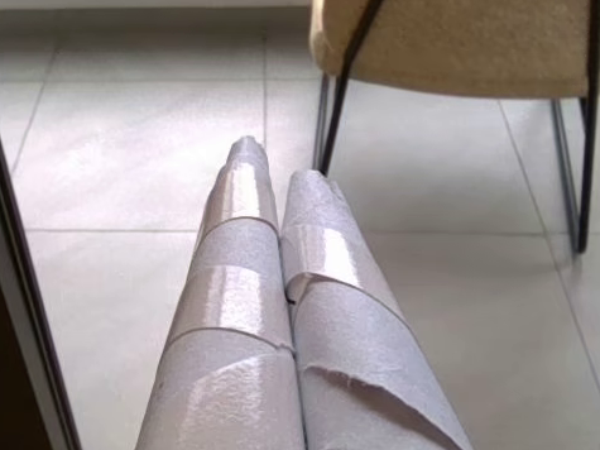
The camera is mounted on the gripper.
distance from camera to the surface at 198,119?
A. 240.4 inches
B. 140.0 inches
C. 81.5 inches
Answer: C
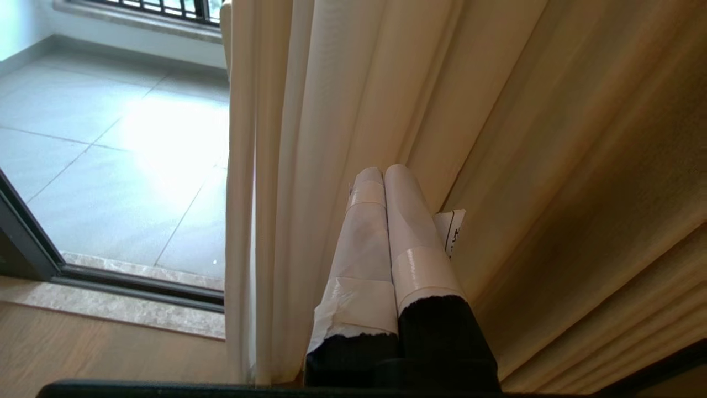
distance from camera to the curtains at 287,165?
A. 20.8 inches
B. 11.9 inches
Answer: A
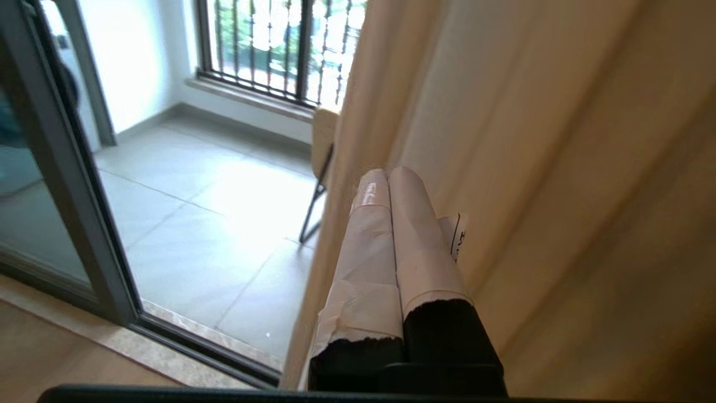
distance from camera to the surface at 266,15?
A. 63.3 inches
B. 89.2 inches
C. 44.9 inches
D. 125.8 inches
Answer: B
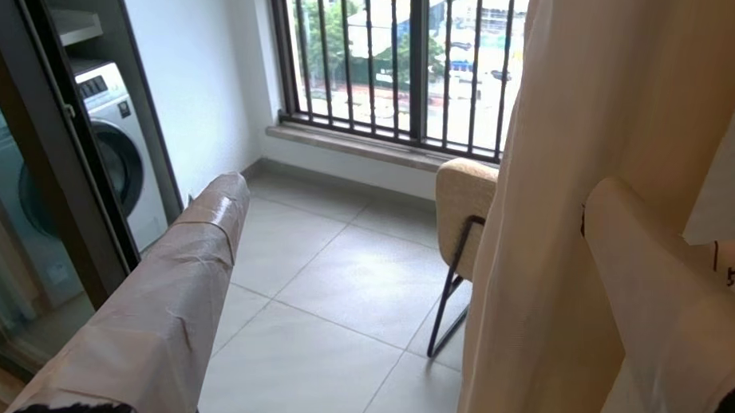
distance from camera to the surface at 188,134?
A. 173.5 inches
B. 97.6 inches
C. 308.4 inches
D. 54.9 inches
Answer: B
